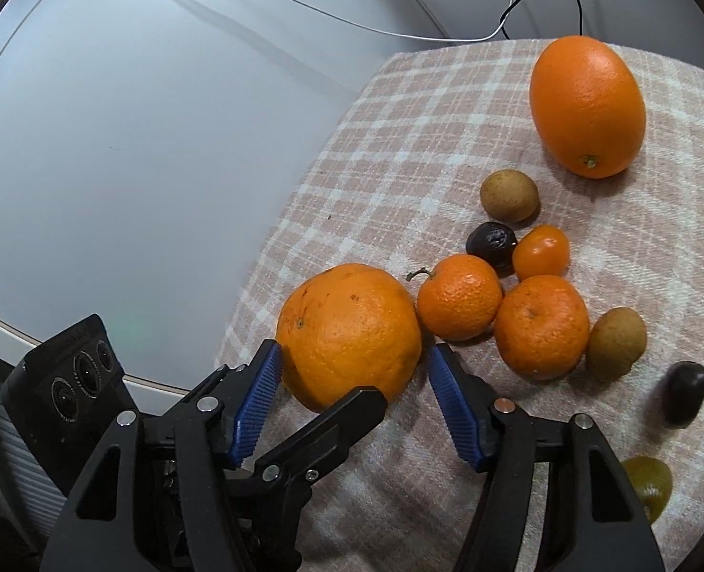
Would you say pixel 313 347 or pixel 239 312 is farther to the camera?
pixel 239 312

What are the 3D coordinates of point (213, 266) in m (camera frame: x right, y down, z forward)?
(-0.134, -0.018, 0.261)

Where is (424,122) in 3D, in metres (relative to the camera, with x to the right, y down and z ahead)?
(0.053, -0.118, 0.184)

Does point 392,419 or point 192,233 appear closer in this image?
point 392,419

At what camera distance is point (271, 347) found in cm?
11.0

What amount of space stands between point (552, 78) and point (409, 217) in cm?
11.1

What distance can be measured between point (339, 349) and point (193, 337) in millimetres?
234

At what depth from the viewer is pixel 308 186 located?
252 mm

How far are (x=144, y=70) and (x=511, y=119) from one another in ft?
0.93

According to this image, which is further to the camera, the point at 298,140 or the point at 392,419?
the point at 298,140

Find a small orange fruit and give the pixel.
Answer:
(540,252)

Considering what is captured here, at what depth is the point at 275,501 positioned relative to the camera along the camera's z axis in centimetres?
7.3

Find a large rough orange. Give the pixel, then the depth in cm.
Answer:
(347,336), 10.9 cm

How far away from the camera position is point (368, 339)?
10.8cm

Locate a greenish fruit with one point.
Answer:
[649,485]

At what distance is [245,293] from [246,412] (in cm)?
19.7

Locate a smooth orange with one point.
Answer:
[587,106]

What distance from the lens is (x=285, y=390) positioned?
178mm

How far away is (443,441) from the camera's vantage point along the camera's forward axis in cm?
10.8

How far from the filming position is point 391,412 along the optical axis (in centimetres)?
12.9

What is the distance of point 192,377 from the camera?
288 mm
